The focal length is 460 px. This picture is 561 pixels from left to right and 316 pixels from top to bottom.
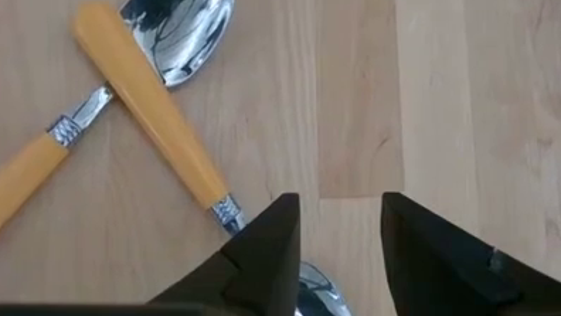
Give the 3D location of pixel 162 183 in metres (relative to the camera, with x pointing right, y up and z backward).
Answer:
(-0.049, -0.010, -0.194)

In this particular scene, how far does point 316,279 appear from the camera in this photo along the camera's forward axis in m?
0.197

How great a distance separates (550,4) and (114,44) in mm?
263

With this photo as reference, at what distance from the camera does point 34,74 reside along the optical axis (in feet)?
0.602

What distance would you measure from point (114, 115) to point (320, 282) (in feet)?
0.364

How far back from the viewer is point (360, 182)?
0.223 m

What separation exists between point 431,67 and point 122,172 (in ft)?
0.544

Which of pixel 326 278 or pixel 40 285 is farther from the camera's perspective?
pixel 326 278

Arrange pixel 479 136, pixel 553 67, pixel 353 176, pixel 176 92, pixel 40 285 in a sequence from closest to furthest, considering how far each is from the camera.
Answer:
pixel 40 285 → pixel 176 92 → pixel 353 176 → pixel 479 136 → pixel 553 67

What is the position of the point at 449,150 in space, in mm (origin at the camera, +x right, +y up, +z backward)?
(90, 4, -242)

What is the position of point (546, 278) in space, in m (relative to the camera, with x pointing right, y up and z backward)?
(0.038, -0.017, -0.066)

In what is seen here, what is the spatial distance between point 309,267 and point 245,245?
127 mm

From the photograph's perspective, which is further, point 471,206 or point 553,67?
point 553,67

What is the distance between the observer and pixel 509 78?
262 millimetres

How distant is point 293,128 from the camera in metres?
0.216

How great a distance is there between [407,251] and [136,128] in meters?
0.138

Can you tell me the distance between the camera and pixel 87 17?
0.183 m

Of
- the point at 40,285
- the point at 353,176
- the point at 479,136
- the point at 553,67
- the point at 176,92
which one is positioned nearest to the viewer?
the point at 40,285

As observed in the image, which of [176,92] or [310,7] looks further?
[310,7]

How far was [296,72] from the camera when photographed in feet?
0.720

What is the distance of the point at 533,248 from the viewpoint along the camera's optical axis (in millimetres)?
253

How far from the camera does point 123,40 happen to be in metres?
0.185

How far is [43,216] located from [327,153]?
0.123 meters
